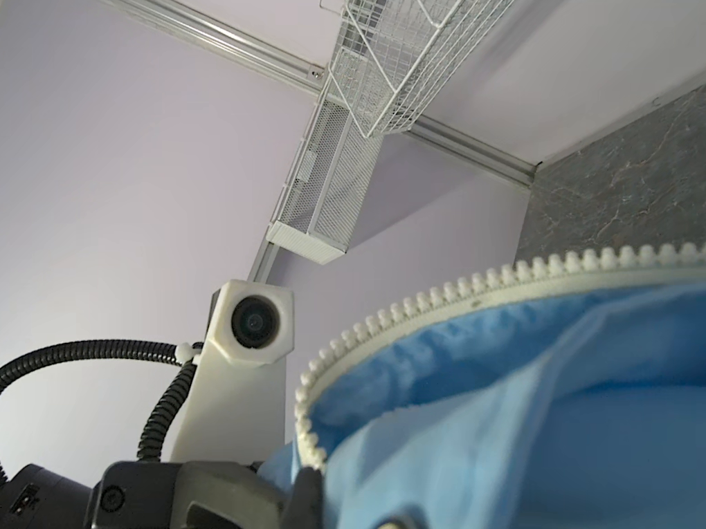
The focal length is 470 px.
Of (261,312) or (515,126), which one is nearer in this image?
(261,312)

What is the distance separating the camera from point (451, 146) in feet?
2.70

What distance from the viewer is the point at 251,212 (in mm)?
739

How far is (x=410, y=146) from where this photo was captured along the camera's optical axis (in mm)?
821

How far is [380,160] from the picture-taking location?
2.650 ft

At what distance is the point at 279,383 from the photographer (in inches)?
6.81

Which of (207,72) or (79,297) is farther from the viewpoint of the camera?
(207,72)

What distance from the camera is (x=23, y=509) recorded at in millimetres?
215

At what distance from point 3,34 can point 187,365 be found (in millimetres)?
825

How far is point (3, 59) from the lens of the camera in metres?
0.69

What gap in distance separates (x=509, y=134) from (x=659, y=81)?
239 mm

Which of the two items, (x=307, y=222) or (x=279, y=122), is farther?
(x=279, y=122)

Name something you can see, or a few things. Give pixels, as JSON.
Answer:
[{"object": "zipper teeth", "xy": [518, 270]}]

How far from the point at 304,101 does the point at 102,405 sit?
543mm

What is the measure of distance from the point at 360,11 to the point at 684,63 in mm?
377

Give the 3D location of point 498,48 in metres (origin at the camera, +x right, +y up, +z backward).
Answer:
(0.191, 0.270, -0.611)

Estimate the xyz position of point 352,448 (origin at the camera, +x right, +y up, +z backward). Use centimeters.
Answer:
(0.0, -3.2, -9.0)

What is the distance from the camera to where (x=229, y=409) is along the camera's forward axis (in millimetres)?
166
